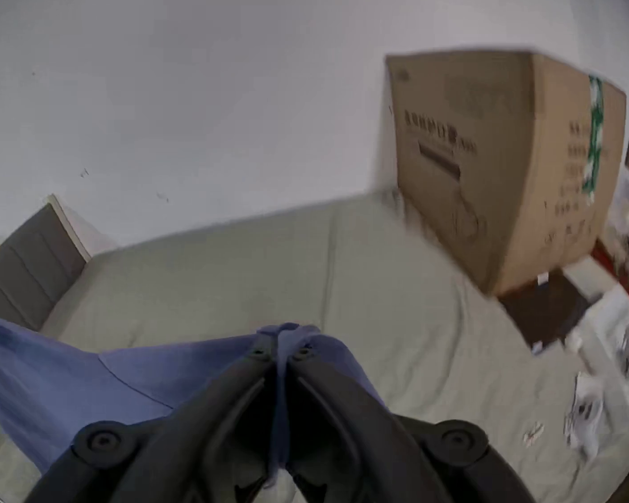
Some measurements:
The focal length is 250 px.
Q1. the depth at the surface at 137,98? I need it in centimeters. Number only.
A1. 62.3

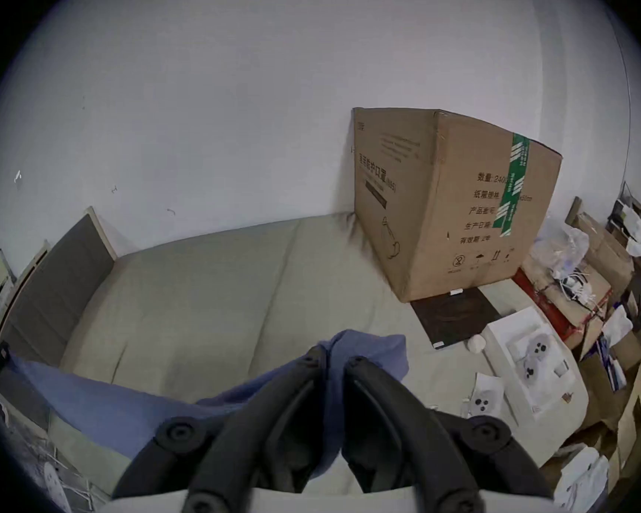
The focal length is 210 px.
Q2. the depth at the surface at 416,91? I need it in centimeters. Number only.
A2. 70.1

